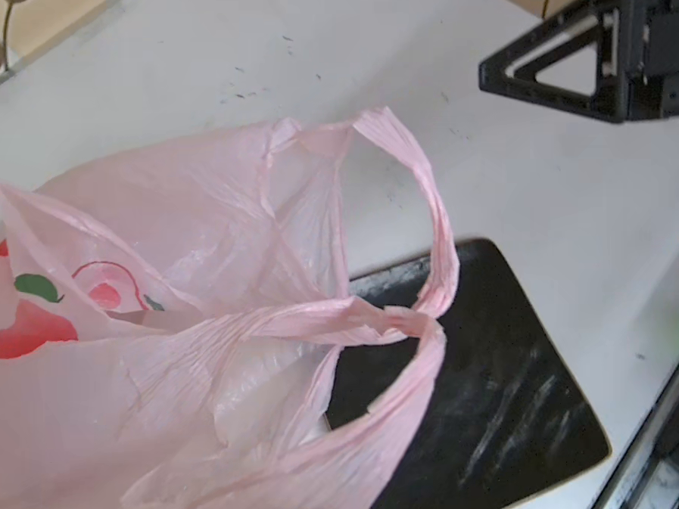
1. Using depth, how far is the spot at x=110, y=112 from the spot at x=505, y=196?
0.426 metres
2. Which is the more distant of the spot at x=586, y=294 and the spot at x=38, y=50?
The spot at x=38, y=50
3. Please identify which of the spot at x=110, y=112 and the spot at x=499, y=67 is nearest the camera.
The spot at x=499, y=67
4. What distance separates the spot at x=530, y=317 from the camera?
0.456 metres
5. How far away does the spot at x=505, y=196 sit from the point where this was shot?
0.531 metres
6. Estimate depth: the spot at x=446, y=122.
0.571 metres
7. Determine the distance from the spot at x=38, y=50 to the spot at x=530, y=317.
0.612 metres
